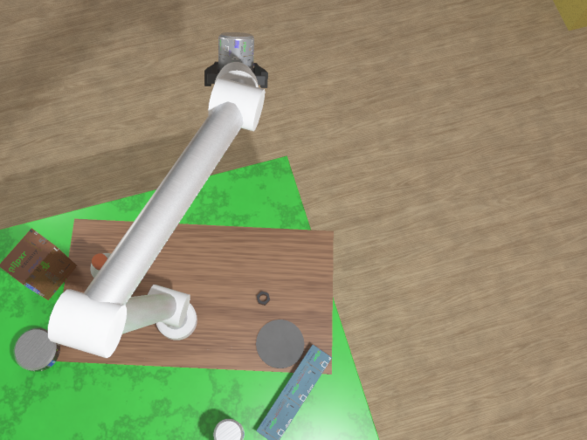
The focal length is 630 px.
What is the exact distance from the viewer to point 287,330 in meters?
1.308

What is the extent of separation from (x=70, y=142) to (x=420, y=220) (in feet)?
4.233

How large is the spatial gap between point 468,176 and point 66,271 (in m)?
1.510

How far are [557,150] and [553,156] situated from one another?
0.032m

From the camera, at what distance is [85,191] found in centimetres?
219.1

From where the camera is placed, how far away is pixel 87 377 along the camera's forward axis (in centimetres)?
126.1

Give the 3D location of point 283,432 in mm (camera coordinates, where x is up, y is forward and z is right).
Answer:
(-412, 1213, -20)

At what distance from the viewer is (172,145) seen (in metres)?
2.266

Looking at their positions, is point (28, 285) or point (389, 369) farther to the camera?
point (389, 369)

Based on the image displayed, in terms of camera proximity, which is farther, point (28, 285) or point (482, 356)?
point (482, 356)

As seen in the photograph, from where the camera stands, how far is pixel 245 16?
8.070 feet

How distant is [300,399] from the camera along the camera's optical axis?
1234 millimetres

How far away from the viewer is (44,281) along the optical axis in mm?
1230

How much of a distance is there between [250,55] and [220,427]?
67.7 centimetres

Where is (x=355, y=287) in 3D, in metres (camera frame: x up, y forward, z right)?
(-0.230, 2.135, 0.211)

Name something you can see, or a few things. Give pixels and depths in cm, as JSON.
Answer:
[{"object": "coaster", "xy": [279, 344], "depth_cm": 129.8}, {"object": "can", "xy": [36, 350], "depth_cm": 123.5}, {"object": "box", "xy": [38, 264], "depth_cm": 116.9}]

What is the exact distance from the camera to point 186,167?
82.3 cm
